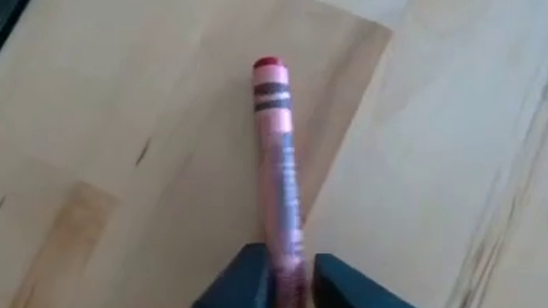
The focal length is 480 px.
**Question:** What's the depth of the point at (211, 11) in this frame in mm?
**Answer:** 113

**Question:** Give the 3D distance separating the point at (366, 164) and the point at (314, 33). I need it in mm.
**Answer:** 32

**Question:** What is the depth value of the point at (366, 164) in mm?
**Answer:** 105

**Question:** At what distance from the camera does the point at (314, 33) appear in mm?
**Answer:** 111

